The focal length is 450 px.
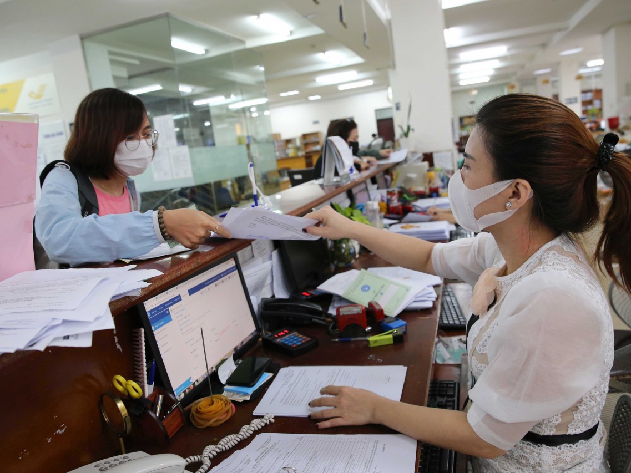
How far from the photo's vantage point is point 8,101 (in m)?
5.68

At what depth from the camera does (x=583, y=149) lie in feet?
3.11

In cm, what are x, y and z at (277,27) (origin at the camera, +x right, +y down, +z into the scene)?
(-59, -320, 689)

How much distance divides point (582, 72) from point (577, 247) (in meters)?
20.2

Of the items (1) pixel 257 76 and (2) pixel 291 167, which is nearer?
(1) pixel 257 76

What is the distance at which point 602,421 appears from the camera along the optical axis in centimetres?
122

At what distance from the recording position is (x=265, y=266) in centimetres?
162

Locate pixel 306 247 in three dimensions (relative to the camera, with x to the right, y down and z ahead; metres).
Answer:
(-0.04, 0.05, 1.92)

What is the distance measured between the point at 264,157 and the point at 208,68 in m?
1.74

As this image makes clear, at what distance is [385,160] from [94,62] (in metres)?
3.64

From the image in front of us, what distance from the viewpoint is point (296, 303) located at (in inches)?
59.2

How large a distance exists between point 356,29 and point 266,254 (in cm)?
571

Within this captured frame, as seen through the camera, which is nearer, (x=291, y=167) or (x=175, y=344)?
(x=175, y=344)

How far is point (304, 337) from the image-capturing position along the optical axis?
54.4 inches

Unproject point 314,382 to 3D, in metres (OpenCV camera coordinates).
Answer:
(0.00, 0.37, 1.15)

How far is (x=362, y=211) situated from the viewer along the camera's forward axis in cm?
265

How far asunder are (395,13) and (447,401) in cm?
521

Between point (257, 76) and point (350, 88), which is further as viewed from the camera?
point (350, 88)

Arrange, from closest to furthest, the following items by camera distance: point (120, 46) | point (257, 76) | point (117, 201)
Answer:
point (117, 201)
point (120, 46)
point (257, 76)

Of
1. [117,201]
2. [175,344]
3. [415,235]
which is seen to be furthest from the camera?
[415,235]

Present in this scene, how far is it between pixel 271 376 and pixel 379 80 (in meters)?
14.9

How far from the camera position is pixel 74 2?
4.41 m

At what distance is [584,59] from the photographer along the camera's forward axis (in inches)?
563
